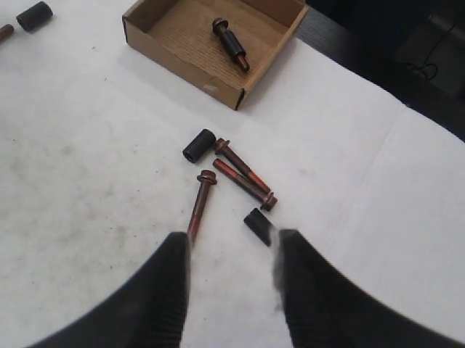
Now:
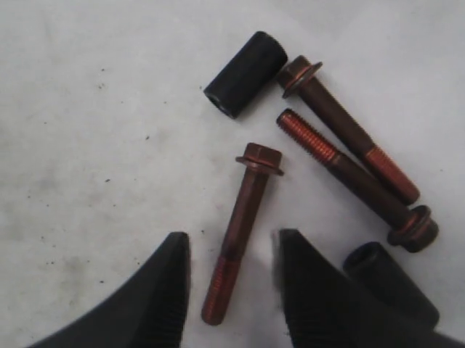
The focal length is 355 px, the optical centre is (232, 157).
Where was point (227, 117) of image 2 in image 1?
[191, 163]
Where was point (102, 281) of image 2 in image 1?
[135, 235]
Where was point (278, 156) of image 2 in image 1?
[214, 175]
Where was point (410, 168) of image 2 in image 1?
[268, 182]
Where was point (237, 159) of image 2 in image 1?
[197, 177]
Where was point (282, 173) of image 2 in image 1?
[216, 183]
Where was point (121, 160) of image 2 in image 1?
[144, 182]
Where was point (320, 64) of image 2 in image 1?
[228, 141]
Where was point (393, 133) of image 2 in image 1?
[260, 168]
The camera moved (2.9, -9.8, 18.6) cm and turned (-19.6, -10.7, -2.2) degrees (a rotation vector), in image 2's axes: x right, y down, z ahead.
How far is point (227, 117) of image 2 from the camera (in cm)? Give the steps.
In image 1: (191, 163)
Lens distortion: small
With the camera's turn undone = (191, 163) rotated by (19.6, 10.7, 2.2) degrees = (260, 37)
Parallax in y = 37 - 117 = -80 px
Pixels from centre = 37 - 157 = -120 px
Depth = (focal length * move down - pixels from centre * move ahead) / parallax = (355 * (-9.8) - (-120) * 18.6) / (-80) = (-3479 - (-2232)) / (-80) = -1247 / (-80) = 15.6 cm
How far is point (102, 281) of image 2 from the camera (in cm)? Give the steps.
In image 1: (135, 235)
Lens distortion: small
With the camera's turn undone = (135, 235) rotated by (19.6, 10.7, 2.2) degrees = (204, 109)
Parallax in y = 109 - 281 = -172 px
Pixels from centre = 109 - 157 = -48 px
Depth = (focal length * move down - pixels from centre * move ahead) / parallax = (355 * (-9.8) - (-48) * 18.6) / (-172) = (-3479 - (-892.8)) / (-172) = -2586.2 / (-172) = 15.0 cm
